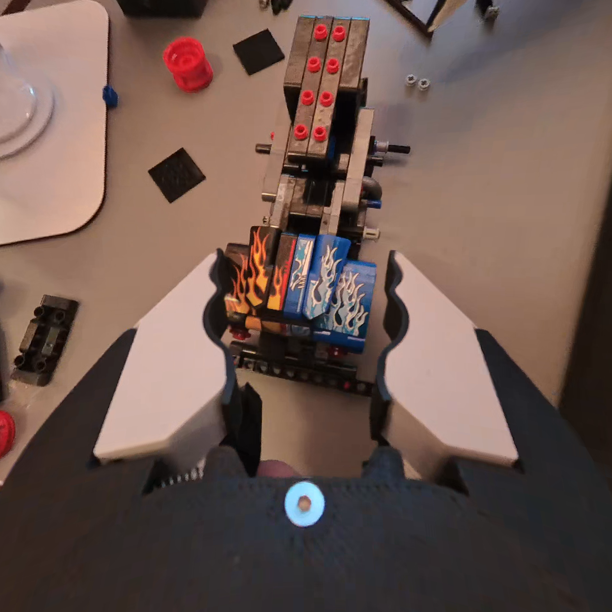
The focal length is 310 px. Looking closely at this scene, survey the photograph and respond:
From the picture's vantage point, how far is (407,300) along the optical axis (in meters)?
0.100

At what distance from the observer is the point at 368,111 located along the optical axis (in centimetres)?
14.9

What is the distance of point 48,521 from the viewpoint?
0.053 m

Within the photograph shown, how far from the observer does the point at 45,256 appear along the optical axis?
8.87 inches

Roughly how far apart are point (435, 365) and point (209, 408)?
54mm

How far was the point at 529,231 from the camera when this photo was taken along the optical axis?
0.194 meters

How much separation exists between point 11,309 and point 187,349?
22.1 centimetres

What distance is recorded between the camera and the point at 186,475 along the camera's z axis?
7.0cm

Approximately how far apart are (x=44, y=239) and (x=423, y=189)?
27.3cm

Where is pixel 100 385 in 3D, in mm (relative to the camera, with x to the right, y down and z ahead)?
(-48, 18, 75)

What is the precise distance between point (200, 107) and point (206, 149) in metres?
0.039

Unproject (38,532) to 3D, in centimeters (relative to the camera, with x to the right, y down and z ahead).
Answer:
(-4.2, 3.5, 5.2)

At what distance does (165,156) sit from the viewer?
23.0 centimetres

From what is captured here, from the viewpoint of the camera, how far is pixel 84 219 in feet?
0.734

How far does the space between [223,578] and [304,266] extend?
0.108 m

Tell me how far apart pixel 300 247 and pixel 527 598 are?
119mm

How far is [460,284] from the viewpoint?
19.3 centimetres

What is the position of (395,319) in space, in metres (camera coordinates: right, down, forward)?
(0.029, 0.004, 0.101)
